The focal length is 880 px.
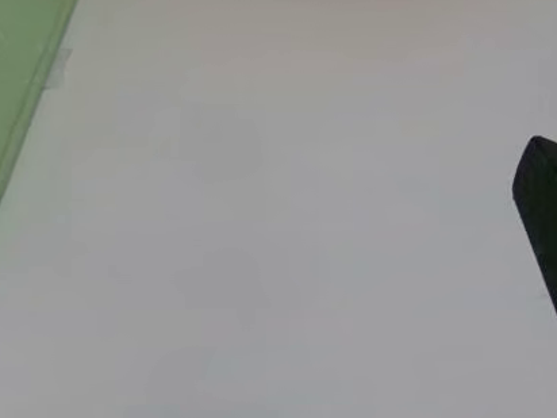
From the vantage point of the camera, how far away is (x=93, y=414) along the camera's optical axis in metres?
0.25

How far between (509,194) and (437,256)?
1.84 inches

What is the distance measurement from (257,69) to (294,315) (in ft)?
0.45

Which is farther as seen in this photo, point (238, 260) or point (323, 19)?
point (323, 19)

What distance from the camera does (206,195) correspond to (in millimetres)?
323

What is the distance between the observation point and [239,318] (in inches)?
11.15

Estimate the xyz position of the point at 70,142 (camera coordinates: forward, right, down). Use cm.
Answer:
(33.7, -8.2, -2.6)

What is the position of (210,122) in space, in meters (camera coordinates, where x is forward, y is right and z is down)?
(0.357, -0.029, -0.035)

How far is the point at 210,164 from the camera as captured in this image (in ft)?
1.10

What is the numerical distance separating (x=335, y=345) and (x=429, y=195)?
82 millimetres

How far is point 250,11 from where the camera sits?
423mm

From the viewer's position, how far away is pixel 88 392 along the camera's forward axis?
255mm

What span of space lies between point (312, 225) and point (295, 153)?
0.04 metres

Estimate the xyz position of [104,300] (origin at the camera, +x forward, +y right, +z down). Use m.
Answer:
(0.281, -0.057, 0.030)

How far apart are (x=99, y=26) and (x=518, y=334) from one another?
22.7 cm

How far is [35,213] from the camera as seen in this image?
30.7 centimetres

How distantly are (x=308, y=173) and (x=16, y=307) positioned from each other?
0.12 meters

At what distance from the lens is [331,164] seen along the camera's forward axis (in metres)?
0.34

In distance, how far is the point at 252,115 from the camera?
363mm
